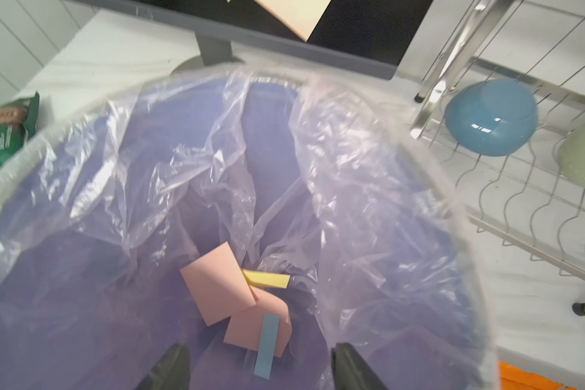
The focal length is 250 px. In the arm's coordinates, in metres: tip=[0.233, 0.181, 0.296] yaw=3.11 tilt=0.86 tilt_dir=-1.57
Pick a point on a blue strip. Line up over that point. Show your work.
Blue strip: at (267, 346)
Going straight down, the gripper lands at: (270, 337)
Error right in the image ≈ -0.003 m
Error up in the image ≈ -0.009 m
Image right, in the arm's axes = (cos(yaw), sin(yaw)) = (cos(3.11), sin(3.11)) = (-1.000, 0.032)
Image up, in the arm's axes = (-sin(yaw), cos(yaw)) = (-0.032, -1.000)
Move = error right * image right + error up * image up = -0.003 * (-1.000, 0.032) + (-0.009) * (-0.032, -1.000) = (0.003, 0.009) m
Target = tip + move = (0.233, 0.181) + (0.003, 0.009) = (0.236, 0.190) m
Distance to move = sqrt(0.003^2 + 0.009^2) = 0.009 m
Lined up to begin with (within 0.02 m)? 0.009 < 0.02, so yes
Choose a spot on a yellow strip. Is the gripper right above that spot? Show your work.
Yellow strip: at (268, 279)
Going straight down, the gripper lands at: (270, 337)
Error right in the image ≈ -0.002 m
Error up in the image ≈ 0.057 m
Image right, in the arm's axes = (cos(yaw), sin(yaw)) = (cos(3.11), sin(3.11)) = (-1.000, 0.032)
Image up, in the arm's axes = (-sin(yaw), cos(yaw)) = (-0.032, -1.000)
Move = error right * image right + error up * image up = -0.002 * (-1.000, 0.032) + 0.057 * (-0.032, -1.000) = (0.000, -0.057) m
Target = tip + move = (0.233, 0.181) + (0.000, -0.057) = (0.233, 0.124) m
Distance to move = sqrt(0.000^2 + (-0.057)^2) = 0.057 m
Lined up (within 0.02 m)? 0.057 >= 0.02, so no
